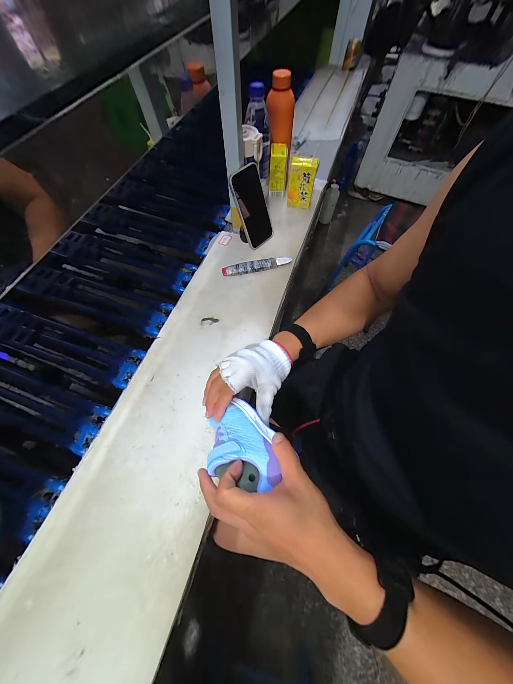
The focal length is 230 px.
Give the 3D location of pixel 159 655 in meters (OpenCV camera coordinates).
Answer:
(-0.122, 0.392, 0.282)

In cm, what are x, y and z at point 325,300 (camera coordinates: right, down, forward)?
(12.9, -7.7, 42.2)

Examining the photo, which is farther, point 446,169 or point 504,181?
point 446,169

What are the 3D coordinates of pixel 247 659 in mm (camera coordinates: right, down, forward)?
(-29, 1018, 725)

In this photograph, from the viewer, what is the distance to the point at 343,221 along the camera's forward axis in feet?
5.43

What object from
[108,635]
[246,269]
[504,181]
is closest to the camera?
[504,181]

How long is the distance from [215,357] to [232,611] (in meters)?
1.02

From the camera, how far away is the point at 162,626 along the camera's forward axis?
0.29m

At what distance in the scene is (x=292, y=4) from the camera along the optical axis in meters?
0.74

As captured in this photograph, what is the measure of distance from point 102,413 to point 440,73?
2225 mm

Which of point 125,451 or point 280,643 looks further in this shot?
point 280,643

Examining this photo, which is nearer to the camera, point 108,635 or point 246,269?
point 108,635

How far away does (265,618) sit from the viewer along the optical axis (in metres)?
0.82

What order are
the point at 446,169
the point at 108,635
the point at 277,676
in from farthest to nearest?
1. the point at 446,169
2. the point at 277,676
3. the point at 108,635

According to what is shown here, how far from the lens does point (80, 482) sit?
362mm

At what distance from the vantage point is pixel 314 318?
1.340ft

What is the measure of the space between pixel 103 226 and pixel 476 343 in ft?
3.01

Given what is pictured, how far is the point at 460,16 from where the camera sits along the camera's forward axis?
1.13 m

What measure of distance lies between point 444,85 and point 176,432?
2062 mm

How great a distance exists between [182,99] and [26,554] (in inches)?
36.54

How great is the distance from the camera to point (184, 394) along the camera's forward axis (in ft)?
1.39

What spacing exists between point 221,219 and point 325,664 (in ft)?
5.06

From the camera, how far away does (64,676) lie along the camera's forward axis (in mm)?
274
